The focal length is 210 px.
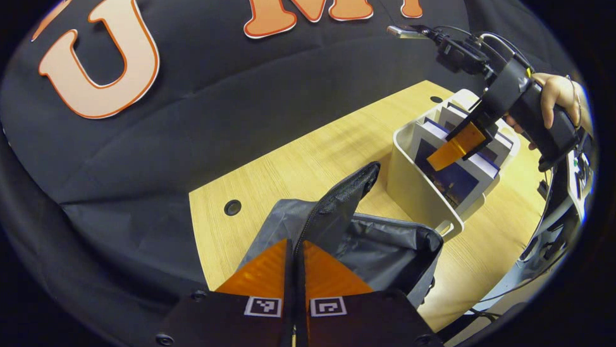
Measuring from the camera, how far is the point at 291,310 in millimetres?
68

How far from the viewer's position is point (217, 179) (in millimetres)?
679

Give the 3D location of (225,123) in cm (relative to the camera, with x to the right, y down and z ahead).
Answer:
(-22.7, -15.6, 50.9)

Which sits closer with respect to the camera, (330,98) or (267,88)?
(267,88)

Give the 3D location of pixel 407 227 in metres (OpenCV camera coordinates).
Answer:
(0.212, 0.132, 0.379)

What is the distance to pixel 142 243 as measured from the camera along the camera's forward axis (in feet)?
1.85

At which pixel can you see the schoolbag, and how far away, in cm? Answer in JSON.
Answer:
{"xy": [386, 244], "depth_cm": 39.9}

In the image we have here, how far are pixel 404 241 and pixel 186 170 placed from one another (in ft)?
2.12

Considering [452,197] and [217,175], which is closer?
[452,197]

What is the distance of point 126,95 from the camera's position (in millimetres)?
277

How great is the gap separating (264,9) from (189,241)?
2.860 ft

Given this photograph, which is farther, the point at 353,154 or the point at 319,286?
the point at 353,154

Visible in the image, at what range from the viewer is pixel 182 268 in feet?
1.98

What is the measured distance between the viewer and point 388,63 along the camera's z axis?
0.63 meters

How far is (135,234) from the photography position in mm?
543

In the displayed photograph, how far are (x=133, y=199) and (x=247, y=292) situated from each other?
0.72 meters

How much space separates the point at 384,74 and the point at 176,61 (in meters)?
0.72

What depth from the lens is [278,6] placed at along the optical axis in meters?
0.30
